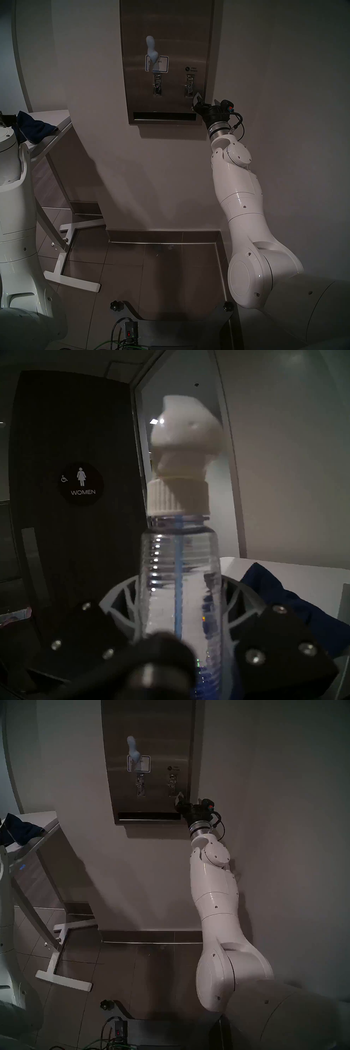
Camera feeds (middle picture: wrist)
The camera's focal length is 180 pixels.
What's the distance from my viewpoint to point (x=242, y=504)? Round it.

About 74 cm.

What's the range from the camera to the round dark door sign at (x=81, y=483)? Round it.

Its depth is about 116 cm.

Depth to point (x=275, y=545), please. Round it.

The camera is 64 cm from point (x=275, y=545).

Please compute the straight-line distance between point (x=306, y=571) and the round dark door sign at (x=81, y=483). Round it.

It's about 130 cm.

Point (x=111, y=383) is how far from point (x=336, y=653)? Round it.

189 cm

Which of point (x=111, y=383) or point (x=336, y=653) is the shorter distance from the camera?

Point (x=336, y=653).

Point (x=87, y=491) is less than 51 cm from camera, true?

no

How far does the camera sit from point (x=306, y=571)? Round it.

Looks like 46 cm.

